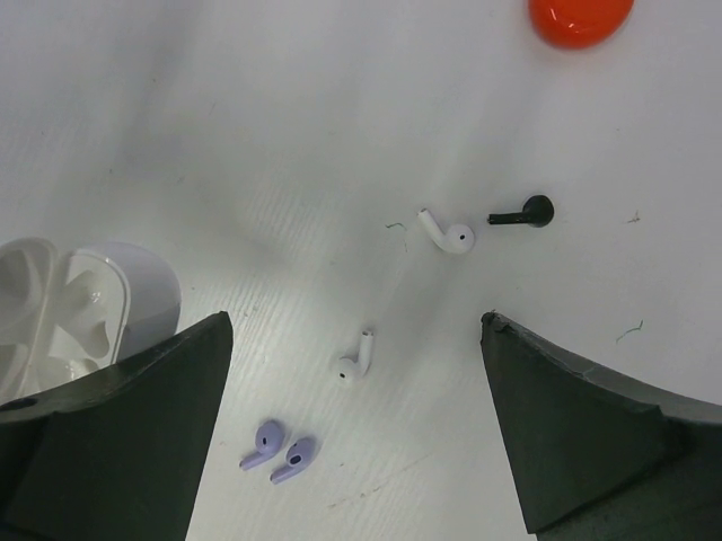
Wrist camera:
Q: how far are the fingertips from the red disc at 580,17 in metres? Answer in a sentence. The fingertips are 0.187 m from the red disc at 580,17.
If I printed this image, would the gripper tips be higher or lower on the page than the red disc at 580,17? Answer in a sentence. In the image, the gripper tips appear lower than the red disc at 580,17.
